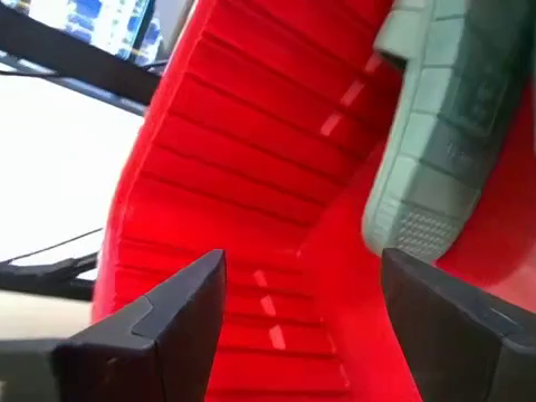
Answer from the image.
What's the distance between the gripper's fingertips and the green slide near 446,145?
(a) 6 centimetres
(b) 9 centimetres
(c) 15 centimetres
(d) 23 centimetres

(c) 15 centimetres

